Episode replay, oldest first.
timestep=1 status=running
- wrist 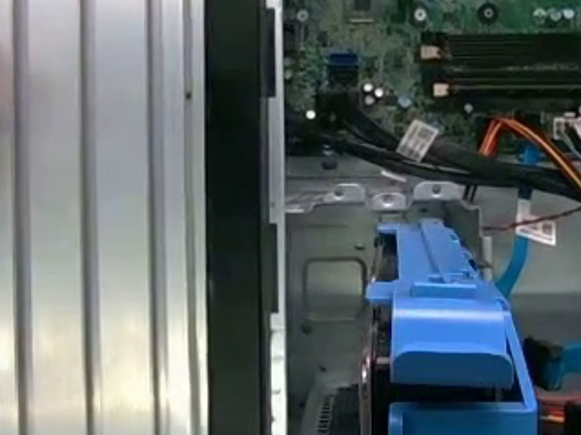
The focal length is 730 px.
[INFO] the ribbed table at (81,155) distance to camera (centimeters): 44.2
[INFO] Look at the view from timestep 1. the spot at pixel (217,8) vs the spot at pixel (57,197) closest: spot at pixel (217,8)
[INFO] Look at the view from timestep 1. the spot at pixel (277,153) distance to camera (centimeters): 25.9
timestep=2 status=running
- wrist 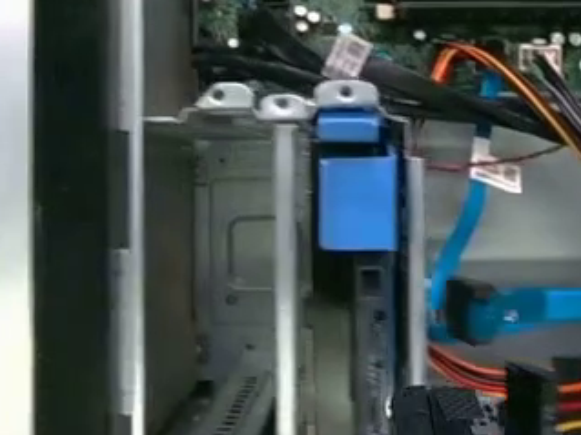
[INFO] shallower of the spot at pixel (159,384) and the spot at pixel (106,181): spot at pixel (106,181)
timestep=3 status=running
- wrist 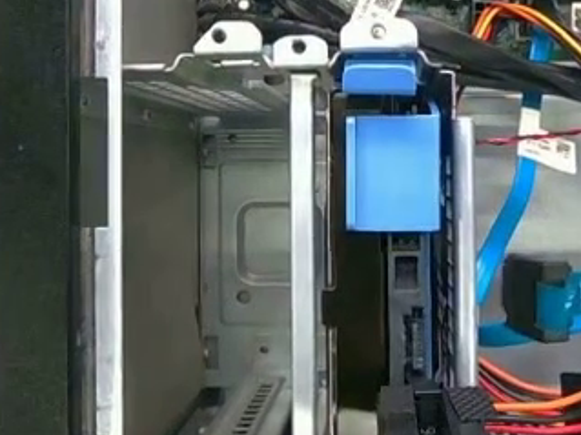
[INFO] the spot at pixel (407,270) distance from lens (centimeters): 16.8
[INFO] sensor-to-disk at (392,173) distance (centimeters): 16.1
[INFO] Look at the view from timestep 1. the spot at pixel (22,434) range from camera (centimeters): 46.2
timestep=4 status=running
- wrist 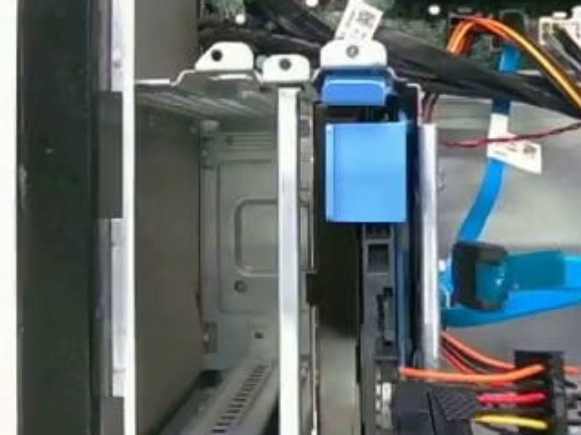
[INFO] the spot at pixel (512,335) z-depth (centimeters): 34.3
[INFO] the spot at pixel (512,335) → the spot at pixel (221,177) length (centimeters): 15.9
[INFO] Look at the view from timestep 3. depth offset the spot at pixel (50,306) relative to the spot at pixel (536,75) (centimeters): -7.9
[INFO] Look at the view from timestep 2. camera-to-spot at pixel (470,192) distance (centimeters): 28.8
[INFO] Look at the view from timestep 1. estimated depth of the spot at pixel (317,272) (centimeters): 42.7
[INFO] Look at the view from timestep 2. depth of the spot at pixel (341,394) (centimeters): 21.4
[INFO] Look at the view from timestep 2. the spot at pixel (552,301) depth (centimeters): 17.5
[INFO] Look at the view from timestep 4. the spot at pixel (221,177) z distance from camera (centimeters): 35.2
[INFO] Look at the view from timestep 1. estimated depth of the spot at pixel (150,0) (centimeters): 43.2
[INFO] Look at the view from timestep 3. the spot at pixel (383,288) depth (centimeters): 16.8
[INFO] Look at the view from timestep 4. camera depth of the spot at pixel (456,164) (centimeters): 33.7
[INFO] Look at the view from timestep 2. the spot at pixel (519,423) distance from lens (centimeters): 18.2
